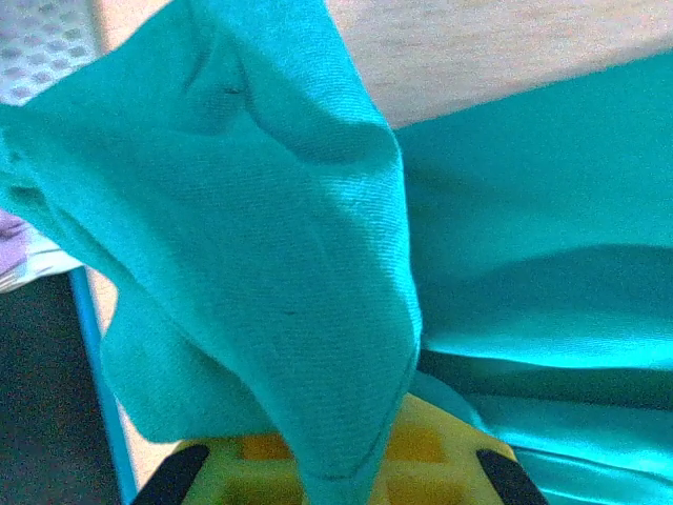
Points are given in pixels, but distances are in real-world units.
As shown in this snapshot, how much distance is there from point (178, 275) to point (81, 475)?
54.6cm

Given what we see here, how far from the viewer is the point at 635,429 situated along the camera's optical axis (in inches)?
5.24

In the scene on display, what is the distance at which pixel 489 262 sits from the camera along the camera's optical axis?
165 millimetres

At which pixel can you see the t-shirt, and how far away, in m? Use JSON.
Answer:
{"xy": [263, 231], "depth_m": 0.071}

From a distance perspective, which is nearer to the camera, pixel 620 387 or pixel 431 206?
pixel 620 387

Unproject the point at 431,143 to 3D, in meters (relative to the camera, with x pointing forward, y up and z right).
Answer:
(0.179, 0.048, 0.042)

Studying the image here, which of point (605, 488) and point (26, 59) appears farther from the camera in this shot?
point (26, 59)

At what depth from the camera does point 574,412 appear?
0.479 feet

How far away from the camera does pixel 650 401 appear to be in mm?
138

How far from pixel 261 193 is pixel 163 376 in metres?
0.036

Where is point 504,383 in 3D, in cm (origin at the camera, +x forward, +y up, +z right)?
(16.6, -5.4, 6.8)

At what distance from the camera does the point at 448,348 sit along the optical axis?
0.556ft

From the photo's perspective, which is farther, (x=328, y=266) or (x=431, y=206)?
(x=431, y=206)

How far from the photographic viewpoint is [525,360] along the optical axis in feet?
0.500

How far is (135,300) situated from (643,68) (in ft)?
0.535

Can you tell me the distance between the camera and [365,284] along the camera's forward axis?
0.233ft

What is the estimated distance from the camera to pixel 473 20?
16.7cm

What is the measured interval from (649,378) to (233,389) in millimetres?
142
